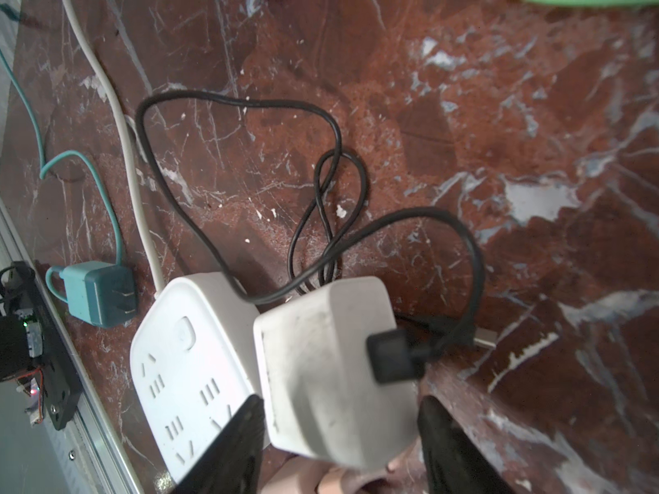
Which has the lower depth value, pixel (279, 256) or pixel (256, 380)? Pixel (256, 380)
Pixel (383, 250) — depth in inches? 5.0 in
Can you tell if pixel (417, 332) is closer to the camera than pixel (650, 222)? No
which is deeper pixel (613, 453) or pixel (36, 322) Pixel (36, 322)
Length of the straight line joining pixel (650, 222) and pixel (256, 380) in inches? 6.2 in
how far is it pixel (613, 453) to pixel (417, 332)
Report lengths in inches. 2.8 in
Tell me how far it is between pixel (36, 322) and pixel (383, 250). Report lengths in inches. 16.2 in
